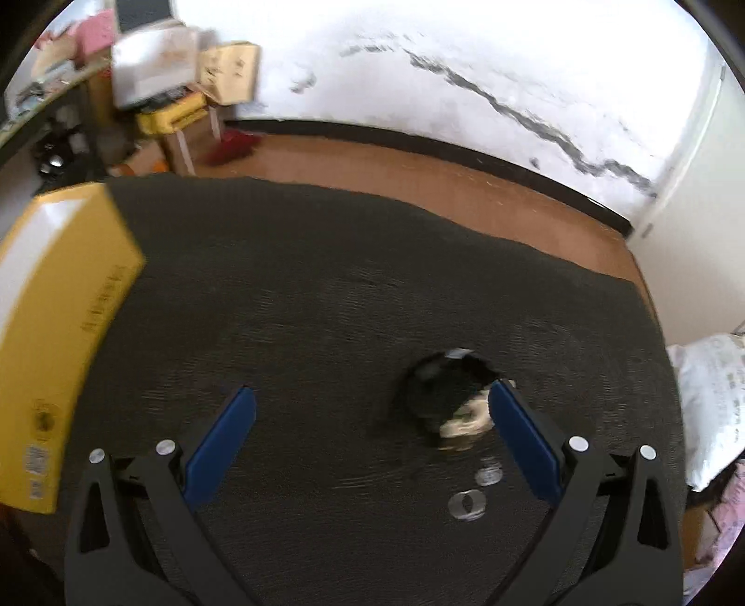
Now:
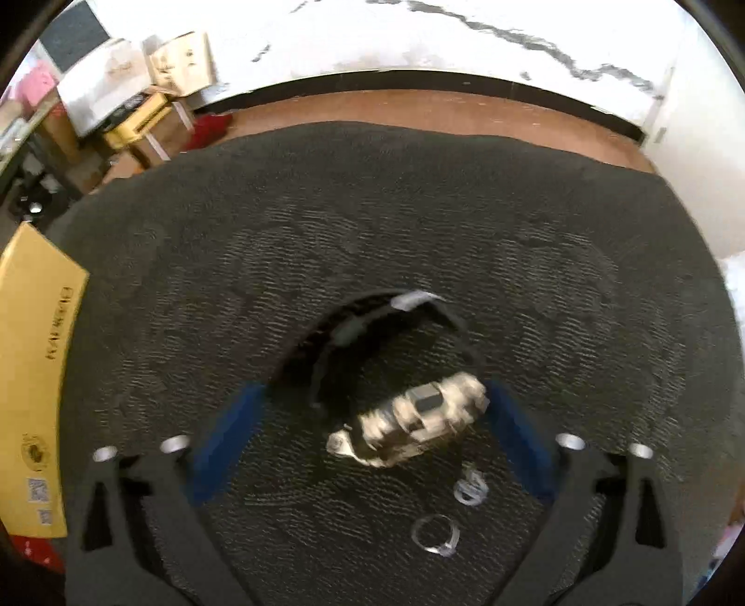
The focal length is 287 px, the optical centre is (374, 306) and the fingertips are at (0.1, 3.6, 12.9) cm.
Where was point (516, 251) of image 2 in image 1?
[520, 333]
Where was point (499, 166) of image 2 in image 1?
[515, 267]
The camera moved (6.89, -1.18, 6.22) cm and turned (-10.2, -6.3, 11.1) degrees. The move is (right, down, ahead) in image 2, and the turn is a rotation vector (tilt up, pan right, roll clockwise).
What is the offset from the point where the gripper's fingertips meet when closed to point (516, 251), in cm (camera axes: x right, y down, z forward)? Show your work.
In image 1: (520, 333)
Lens distortion: too large to triangulate
Depth ≈ 14.6 cm
Right of the camera ≈ 8.1 cm
Down from the camera ≈ -3.1 cm
Offset = (right, down, depth) - fingertips = (8.1, -3.1, 14.6) - (0.1, 3.6, 12.9) = (8.0, -6.7, 1.7) cm
Between the fingers? no
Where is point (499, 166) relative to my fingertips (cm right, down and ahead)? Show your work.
In image 1: (515, 267)
Lens distortion: large, but it has little effect on this depth
Without the rotation = (515, 267) rotated by (10.2, 6.3, -11.1) degrees = (548, 176)
Shift in x = 548 - 499 = 49 px
Pixels from centre = 548 - 374 = 174 px
Depth = (focal length × move right - pixels from centre × move ahead) / shift = (287 × 6.89 - 174 × 6.22) / 49 = (1977.43 - 1082.28) / 49 = 895.15 / 49 = 18.3 cm
Right of the camera ≈ 9.4 cm
Down from the camera ≈ -10.5 cm
Offset = (right, down, depth) - fingertips = (9.4, -10.5, 18.3) - (0.1, 3.6, 12.9) = (9.3, -14.1, 5.4) cm
Between the fingers? no
